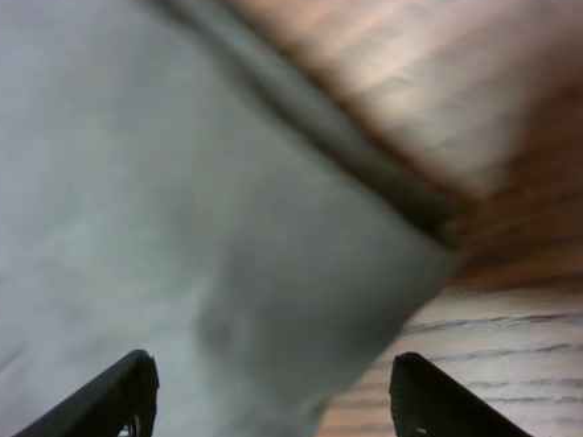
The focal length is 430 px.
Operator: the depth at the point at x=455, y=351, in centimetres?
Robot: 11.3 centimetres
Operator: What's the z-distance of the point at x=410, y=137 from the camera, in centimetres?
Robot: 10.1 centimetres
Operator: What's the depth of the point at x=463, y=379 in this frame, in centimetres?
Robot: 11.5 centimetres
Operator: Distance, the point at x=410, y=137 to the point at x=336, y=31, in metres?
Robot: 0.030 metres
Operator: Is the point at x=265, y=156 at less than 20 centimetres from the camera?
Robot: Yes
